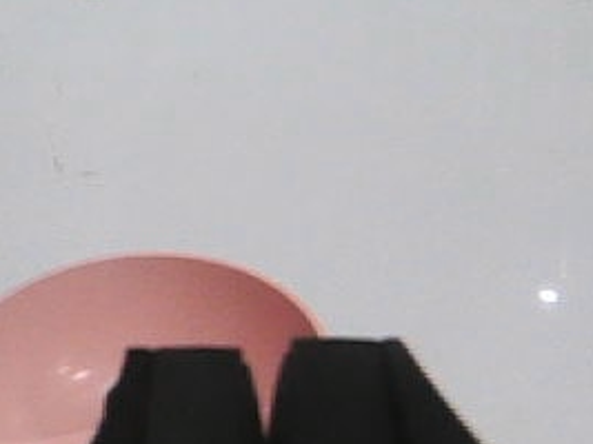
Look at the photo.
How far is point column 325, row 231 from me, looking through this camera? Report lengths in inches. Digits only.
21.5
What's the straight distance from point column 276, row 160 over to point column 114, row 243? Report lengths in inches. Digits only.
4.4
camera to point column 212, row 294 longer than camera to point column 87, row 156? (Y/N)
N
Depth to point column 143, row 178, please. Report lengths in inches. Digits only.
23.1
Does point column 114, row 243 appear deeper in the image than point column 18, row 354? (Y/N)
Y
What's the z-distance of point column 276, row 160 from the camera? Report lengths in inches. Digits only.
23.8
